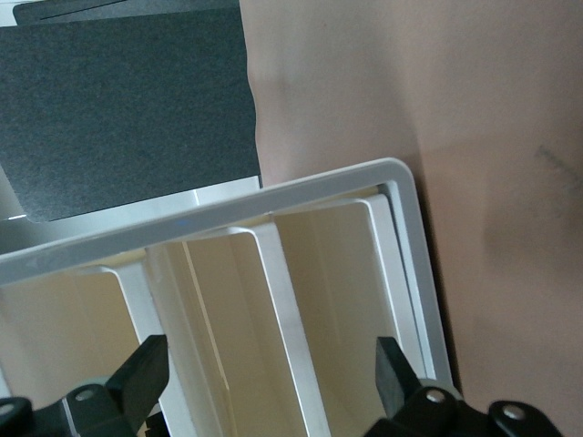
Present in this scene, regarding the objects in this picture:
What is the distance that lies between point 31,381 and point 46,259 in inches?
2.84

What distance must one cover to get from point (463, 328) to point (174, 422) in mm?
161

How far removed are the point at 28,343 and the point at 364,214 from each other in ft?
0.614

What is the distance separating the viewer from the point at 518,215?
0.471 ft

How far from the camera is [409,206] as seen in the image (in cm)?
19.8

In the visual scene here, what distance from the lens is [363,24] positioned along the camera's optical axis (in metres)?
0.216

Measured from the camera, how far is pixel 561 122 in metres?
0.118

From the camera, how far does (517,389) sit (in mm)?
166

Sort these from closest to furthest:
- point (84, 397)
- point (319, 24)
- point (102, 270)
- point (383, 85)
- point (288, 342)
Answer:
point (84, 397)
point (102, 270)
point (288, 342)
point (383, 85)
point (319, 24)

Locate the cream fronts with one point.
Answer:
(332, 291)

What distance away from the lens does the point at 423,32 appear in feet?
0.557

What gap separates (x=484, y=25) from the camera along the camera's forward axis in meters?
0.138

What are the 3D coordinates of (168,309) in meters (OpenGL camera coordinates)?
(-0.065, -0.044, -0.180)

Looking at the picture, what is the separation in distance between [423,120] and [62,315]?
22.7 cm

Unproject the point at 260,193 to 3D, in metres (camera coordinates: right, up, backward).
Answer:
(-0.016, 0.014, -0.172)

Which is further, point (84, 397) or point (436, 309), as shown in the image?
point (436, 309)

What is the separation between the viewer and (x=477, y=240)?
0.169 meters

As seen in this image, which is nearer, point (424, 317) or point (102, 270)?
point (102, 270)
